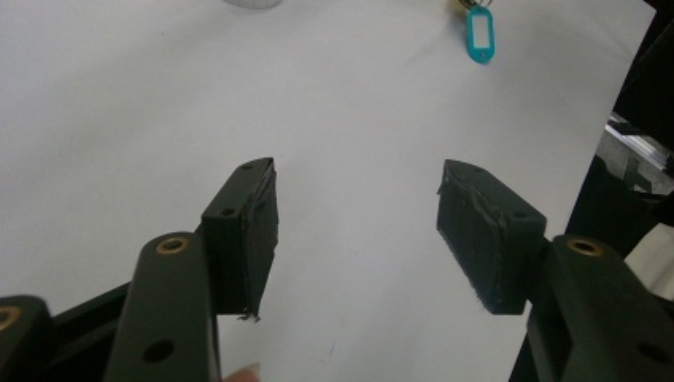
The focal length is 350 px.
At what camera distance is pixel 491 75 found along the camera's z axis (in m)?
0.287

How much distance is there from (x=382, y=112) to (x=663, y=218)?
32.3 centimetres

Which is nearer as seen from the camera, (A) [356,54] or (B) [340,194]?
(B) [340,194]

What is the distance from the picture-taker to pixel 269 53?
0.738 feet

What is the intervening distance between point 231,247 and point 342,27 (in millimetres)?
227

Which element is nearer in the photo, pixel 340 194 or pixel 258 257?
pixel 258 257

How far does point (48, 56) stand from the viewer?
17.9 centimetres

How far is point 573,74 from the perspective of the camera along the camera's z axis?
328 mm

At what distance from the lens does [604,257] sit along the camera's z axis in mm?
67

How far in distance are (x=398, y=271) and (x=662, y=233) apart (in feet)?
1.002

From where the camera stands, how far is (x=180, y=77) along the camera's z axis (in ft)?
0.645

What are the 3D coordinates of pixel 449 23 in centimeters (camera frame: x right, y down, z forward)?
(9.9, -14.9, 30.3)

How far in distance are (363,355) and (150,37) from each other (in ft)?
0.696

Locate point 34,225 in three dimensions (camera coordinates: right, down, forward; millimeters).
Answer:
(-127, 14, 143)

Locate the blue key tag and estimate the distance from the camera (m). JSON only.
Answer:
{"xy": [480, 34], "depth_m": 0.291}

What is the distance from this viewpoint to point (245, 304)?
0.268ft

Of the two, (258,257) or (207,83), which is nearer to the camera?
(258,257)

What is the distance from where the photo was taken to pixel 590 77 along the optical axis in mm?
336
